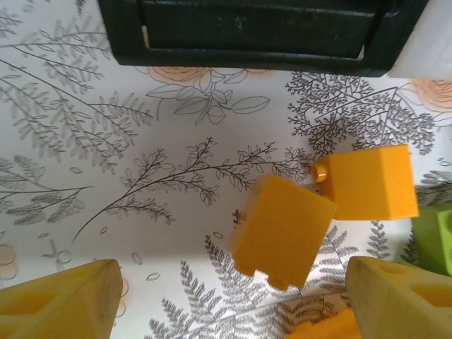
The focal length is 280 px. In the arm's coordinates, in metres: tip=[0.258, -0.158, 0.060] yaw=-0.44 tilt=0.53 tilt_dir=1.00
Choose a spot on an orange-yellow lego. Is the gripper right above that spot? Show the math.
Orange-yellow lego: at (282, 229)
Where the gripper would land: (229, 256)
Gap right in the image ≈ 0.021 m
Gap up in the image ≈ 0.011 m
Image right, in the arm's axes = (cos(yaw), sin(yaw)) = (cos(-0.44), sin(-0.44)) = (0.905, -0.426)
Image up, in the arm's axes = (-sin(yaw), cos(yaw)) = (0.426, 0.905)
Move = gap right * image right + gap up * image up = 0.021 * (0.905, -0.426) + 0.011 * (0.426, 0.905) = (0.024, 0.001) m
Target = tip + move = (0.258, -0.158) + (0.024, 0.001) = (0.282, -0.157) m
Distance to move = sqrt(0.024^2 + 0.001^2) = 0.024 m
Lined up (within 0.02 m)? 0.024 >= 0.02, so no
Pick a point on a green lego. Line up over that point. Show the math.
Green lego: at (432, 236)
Where the gripper would land: (229, 256)
Gap right in the image ≈ 0.102 m
Gap up in the image ≈ 0.003 m
Image right, in the arm's axes = (cos(yaw), sin(yaw)) = (cos(-0.44), sin(-0.44)) = (0.905, -0.426)
Image up, in the arm's axes = (-sin(yaw), cos(yaw)) = (0.426, 0.905)
Move = gap right * image right + gap up * image up = 0.102 * (0.905, -0.426) + 0.003 * (0.426, 0.905) = (0.094, -0.041) m
Target = tip + move = (0.258, -0.158) + (0.094, -0.041) = (0.352, -0.199) m
Distance to move = sqrt(0.094^2 + (-0.041)^2) = 0.103 m
Lined up before the move (within 0.02 m)? 0.103 >= 0.02, so no
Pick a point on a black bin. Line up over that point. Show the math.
Black bin: at (246, 28)
Where the gripper would land: (229, 256)
Gap right in the image ≈ 0.007 m
Gap up in the image ≈ 0.091 m
Image right, in the arm's axes = (cos(yaw), sin(yaw)) = (cos(-0.44), sin(-0.44)) = (0.905, -0.426)
Image up, in the arm's axes = (-sin(yaw), cos(yaw)) = (0.426, 0.905)
Move = gap right * image right + gap up * image up = 0.007 * (0.905, -0.426) + 0.091 * (0.426, 0.905) = (0.045, 0.079) m
Target = tip + move = (0.258, -0.158) + (0.045, 0.079) = (0.303, -0.079) m
Distance to move = sqrt(0.045^2 + 0.079^2) = 0.091 m
Lined up before the move (within 0.02 m)? 0.091 >= 0.02, so no
